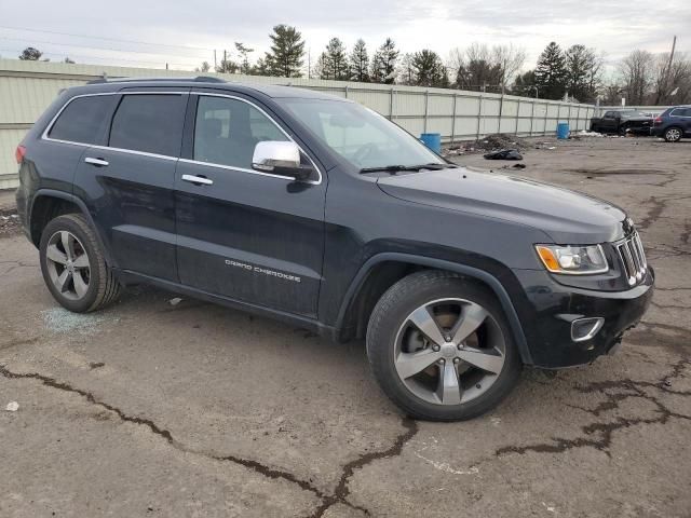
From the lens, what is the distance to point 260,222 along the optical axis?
341cm

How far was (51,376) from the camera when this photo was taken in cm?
357

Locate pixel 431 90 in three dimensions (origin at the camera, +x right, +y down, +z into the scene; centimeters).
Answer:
(378, -743, 2503)

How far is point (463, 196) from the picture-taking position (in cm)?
303

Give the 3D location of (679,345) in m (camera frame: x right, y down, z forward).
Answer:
(2.40, 0.63, 4.09)

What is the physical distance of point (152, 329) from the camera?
4305mm

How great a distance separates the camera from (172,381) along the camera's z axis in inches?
138

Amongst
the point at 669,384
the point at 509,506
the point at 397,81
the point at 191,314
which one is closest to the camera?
the point at 509,506

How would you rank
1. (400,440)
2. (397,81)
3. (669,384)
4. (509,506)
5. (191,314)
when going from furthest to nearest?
(397,81) > (191,314) > (669,384) > (400,440) > (509,506)

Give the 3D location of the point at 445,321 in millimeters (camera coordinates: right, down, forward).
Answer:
(528, 328, 3006)

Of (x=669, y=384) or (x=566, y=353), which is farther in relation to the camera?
(x=669, y=384)

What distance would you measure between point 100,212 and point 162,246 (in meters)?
0.66

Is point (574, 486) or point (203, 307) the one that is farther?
point (203, 307)

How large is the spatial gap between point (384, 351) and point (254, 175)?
4.38 feet

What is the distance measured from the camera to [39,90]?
11.7 m

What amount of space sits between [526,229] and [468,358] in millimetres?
731

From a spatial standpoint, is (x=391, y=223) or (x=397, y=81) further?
(x=397, y=81)

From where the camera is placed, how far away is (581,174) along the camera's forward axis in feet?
51.7

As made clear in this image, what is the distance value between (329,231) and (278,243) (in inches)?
14.5

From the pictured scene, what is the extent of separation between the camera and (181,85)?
3.96 meters

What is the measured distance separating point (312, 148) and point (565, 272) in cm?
156

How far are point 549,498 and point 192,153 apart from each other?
2882mm

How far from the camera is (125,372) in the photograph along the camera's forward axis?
143 inches
